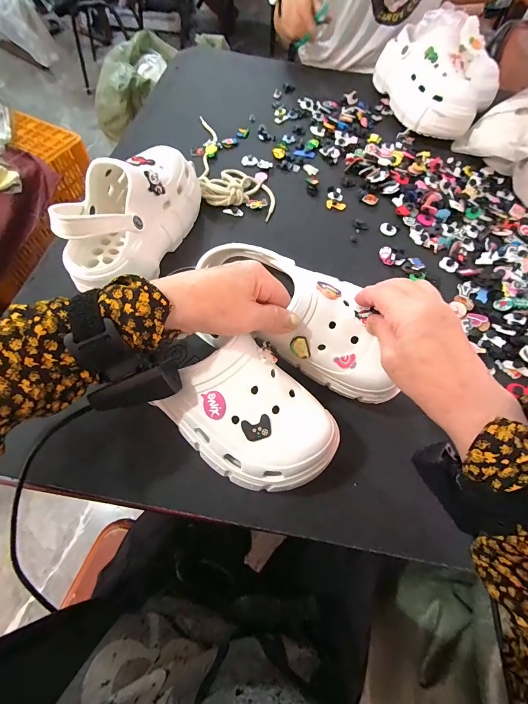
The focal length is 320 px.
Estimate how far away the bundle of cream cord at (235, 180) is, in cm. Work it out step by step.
Edge pixels: (199, 119), (275, 200)
Real size ≈ 19.8 cm
Size in pixels = √((275 − 199)² + (200 − 119)²) = 111 px
Depth = focal length × real size / size in pixels = 320 × 19.8 / 111 = 57.1 cm
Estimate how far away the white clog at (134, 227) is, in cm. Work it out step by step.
Edge pixels: (50, 227), (201, 197)
Real size ≈ 20.2 cm
Size in pixels = √((201 − 50)² + (227 − 197)²) = 154 px
Depth = focal length × real size / size in pixels = 320 × 20.2 / 154 = 42.0 cm
